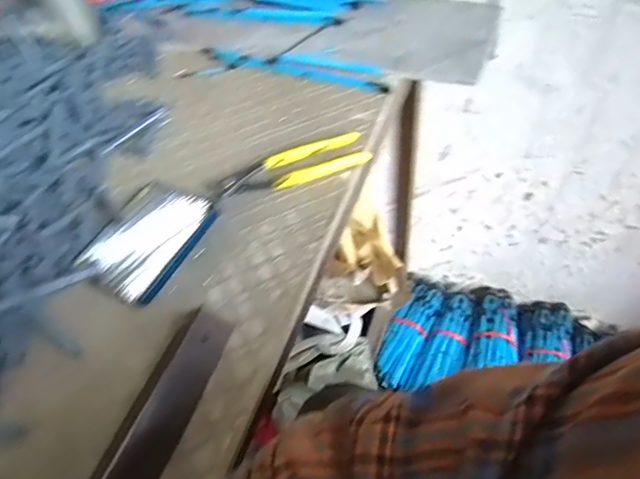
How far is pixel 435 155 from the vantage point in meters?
0.95

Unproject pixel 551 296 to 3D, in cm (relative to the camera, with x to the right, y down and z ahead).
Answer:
(54.4, 13.5, 114.5)

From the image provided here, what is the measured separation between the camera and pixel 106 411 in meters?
0.40

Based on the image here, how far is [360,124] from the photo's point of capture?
58.6 cm

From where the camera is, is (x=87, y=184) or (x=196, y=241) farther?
(x=87, y=184)

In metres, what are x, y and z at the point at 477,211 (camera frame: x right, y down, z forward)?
(0.334, -0.059, 1.034)

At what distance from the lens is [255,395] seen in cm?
38.3

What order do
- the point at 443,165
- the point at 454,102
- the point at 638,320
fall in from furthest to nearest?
1. the point at 638,320
2. the point at 443,165
3. the point at 454,102

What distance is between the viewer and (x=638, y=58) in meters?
0.69

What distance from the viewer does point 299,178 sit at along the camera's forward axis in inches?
20.53

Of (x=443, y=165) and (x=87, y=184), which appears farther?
(x=443, y=165)

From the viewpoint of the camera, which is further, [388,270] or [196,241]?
[388,270]

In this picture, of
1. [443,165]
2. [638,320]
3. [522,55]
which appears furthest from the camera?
[638,320]

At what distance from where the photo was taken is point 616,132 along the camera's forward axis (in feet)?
2.60

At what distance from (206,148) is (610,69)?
0.60 meters

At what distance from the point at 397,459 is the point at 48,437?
31.6 centimetres

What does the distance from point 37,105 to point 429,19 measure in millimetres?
528

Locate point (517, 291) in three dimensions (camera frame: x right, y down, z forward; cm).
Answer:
(47.3, 12.5, 117.0)

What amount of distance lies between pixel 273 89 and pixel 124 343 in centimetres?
37.5

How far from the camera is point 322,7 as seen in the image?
2.478 ft

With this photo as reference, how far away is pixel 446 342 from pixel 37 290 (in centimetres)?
88.2

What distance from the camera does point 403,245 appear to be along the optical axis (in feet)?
3.88

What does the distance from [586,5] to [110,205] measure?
671 millimetres
